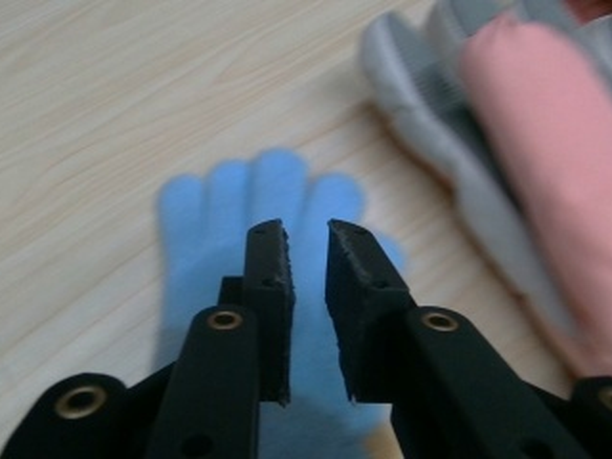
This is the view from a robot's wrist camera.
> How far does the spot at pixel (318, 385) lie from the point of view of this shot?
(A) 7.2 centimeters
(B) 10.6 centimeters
(B)
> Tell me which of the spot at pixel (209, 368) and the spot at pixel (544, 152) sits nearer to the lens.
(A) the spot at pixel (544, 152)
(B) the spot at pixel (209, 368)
(B)
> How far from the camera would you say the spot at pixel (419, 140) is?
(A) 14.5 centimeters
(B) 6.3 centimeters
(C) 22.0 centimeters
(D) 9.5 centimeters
(A)
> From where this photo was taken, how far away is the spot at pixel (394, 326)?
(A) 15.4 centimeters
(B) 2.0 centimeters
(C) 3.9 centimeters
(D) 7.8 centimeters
(D)
